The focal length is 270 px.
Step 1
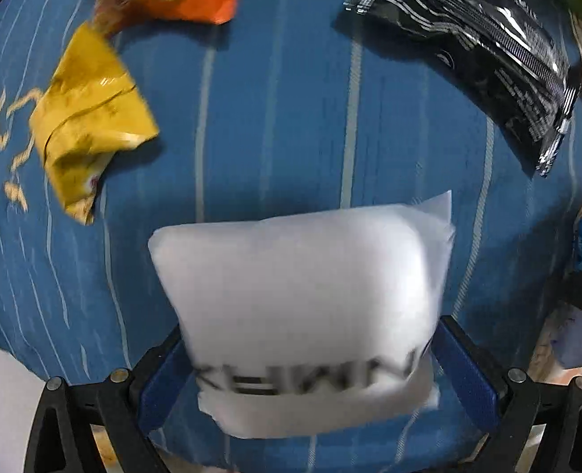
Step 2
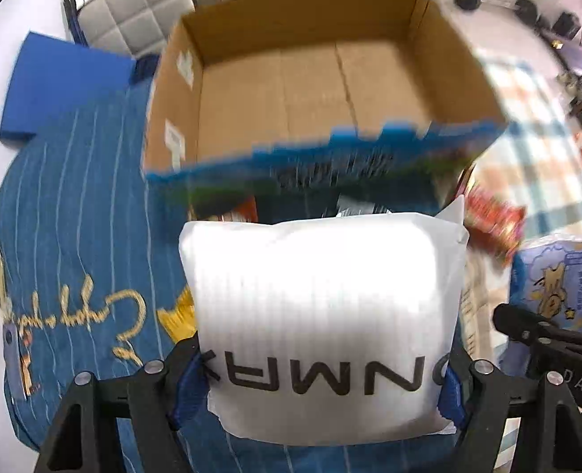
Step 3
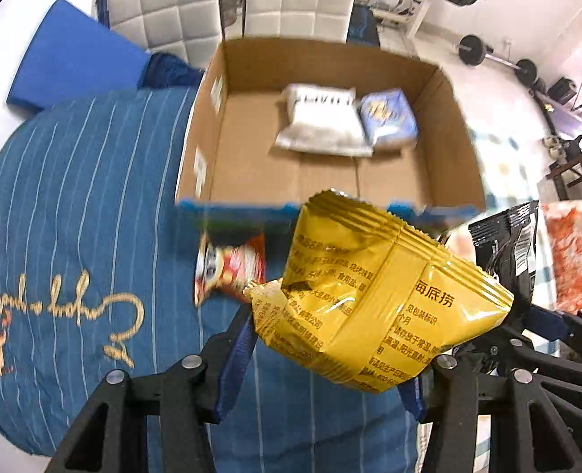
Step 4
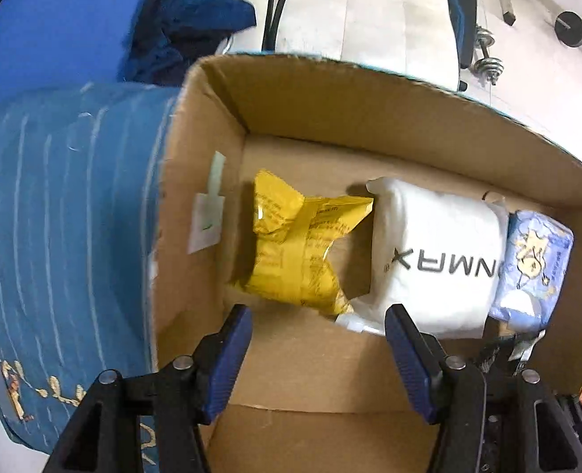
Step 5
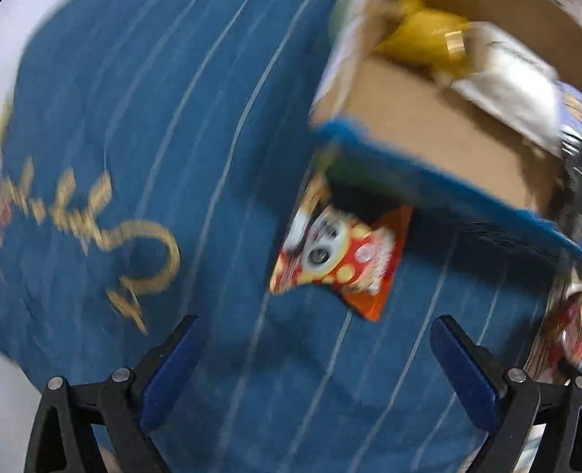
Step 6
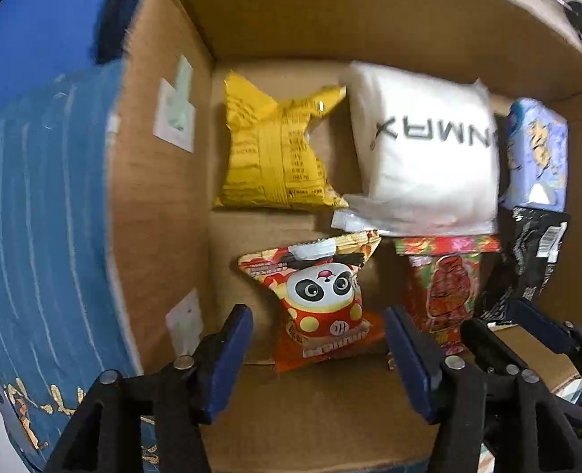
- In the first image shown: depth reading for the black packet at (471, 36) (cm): 7.6
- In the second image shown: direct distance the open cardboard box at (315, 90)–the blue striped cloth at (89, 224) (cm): 35.5
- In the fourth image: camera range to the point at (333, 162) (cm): 17.3
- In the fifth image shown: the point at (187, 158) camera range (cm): 21.6
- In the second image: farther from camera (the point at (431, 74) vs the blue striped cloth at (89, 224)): blue striped cloth at (89, 224)
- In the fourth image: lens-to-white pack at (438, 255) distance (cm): 14.6
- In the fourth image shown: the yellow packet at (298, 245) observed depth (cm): 14.9
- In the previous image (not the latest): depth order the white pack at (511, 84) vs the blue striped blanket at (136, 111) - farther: blue striped blanket
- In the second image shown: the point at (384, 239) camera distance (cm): 7.6
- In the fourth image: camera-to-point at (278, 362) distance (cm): 20.0
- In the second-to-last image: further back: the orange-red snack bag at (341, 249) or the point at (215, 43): point at (215, 43)
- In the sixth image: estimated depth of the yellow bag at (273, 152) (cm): 14.4
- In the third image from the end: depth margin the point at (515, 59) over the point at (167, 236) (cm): 67.6
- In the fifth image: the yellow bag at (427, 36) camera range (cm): 16.6
